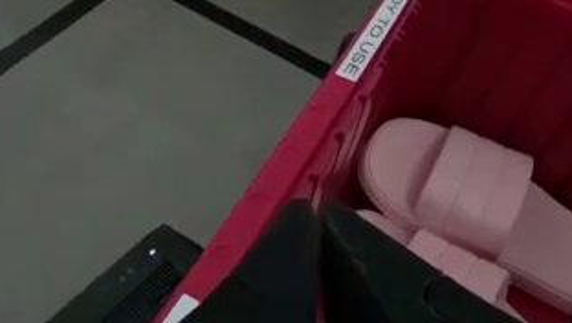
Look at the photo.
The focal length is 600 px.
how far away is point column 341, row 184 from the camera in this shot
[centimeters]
~46.8 cm
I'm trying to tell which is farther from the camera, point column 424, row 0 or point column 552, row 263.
point column 552, row 263
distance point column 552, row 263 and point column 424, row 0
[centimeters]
~23.4 cm
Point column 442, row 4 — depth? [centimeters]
~43.7 cm
